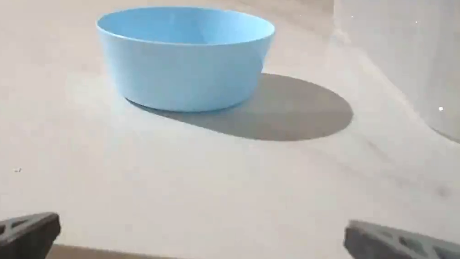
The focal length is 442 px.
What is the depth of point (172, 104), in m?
0.27
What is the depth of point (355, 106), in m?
0.30
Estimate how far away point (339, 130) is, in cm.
26.2
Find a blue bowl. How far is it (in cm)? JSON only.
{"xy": [183, 56], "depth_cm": 24.6}
